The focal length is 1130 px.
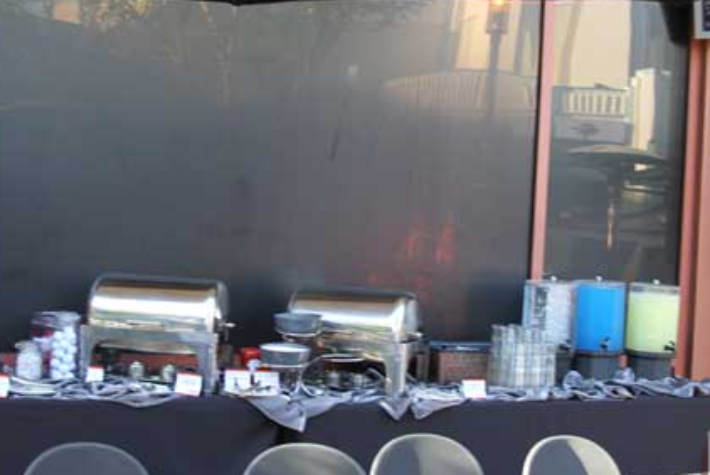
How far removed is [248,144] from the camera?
5.17 metres

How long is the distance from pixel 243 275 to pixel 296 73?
3.19ft

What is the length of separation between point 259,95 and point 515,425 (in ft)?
6.14

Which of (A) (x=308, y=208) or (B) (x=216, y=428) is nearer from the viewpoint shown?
(B) (x=216, y=428)

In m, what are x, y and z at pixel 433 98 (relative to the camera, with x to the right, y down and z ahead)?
(0.38, -0.67, 5.46)

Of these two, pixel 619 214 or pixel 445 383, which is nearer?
pixel 445 383

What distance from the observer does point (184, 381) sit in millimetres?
4303

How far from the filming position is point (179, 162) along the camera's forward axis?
5073mm

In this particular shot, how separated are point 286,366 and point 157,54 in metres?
1.56

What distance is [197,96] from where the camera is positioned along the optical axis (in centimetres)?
508

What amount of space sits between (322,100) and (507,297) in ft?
4.44

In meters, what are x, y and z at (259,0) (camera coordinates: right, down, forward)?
(-0.26, -0.66, 3.12)

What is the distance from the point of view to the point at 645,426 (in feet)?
16.1

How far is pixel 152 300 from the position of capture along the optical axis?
14.3 feet

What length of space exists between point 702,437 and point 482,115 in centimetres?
182

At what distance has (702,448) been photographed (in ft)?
16.8

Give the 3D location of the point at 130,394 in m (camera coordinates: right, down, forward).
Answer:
(-0.83, 0.58, 4.18)

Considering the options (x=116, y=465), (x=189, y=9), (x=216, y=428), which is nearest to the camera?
(x=116, y=465)

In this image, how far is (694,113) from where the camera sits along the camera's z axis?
5993 millimetres

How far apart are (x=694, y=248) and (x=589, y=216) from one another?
682 mm

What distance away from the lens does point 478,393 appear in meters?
4.68

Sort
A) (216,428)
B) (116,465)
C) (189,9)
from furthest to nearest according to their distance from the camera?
(189,9)
(216,428)
(116,465)

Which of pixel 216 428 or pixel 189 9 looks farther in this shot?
pixel 189 9
